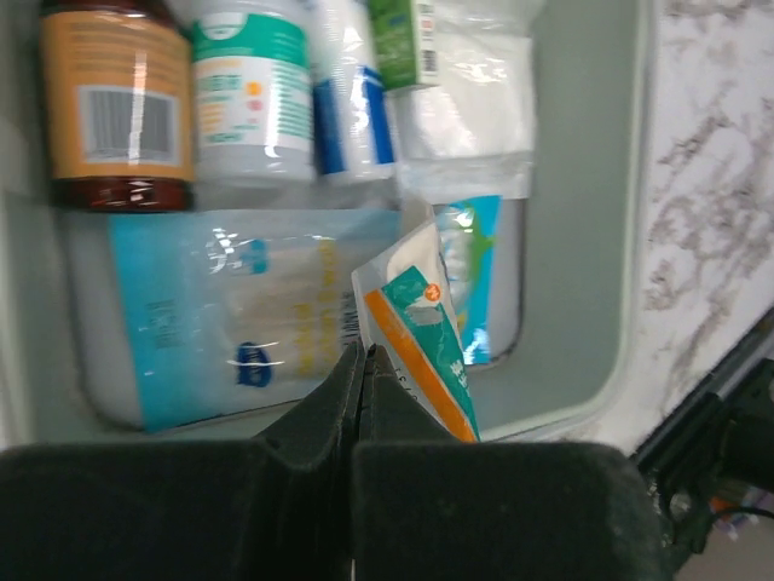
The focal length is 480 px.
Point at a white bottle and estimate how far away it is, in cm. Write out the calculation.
Position in the image: (250, 65)
Opposite edges: (196, 95), (309, 91)
Span in pixels = sqrt((309 - 196)^2 + (95 - 91)^2) = 113 px
Real span ≈ 4.1 cm
Distance = focal length * real span / span in pixels = 480 * 4.1 / 113 = 17.4 cm
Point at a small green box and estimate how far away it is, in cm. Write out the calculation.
Position in the image: (404, 23)
Opposite edges: (375, 45), (434, 41)
Span in pixels = sqrt((434 - 375)^2 + (45 - 41)^2) = 59 px
Real span ≈ 2.6 cm
Distance = focal length * real span / span in pixels = 480 * 2.6 / 59 = 21.2 cm
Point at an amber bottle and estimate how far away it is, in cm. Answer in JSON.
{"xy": [114, 55], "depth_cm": 14.2}
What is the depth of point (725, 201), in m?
0.414
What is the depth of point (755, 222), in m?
0.444
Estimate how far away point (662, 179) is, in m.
0.365
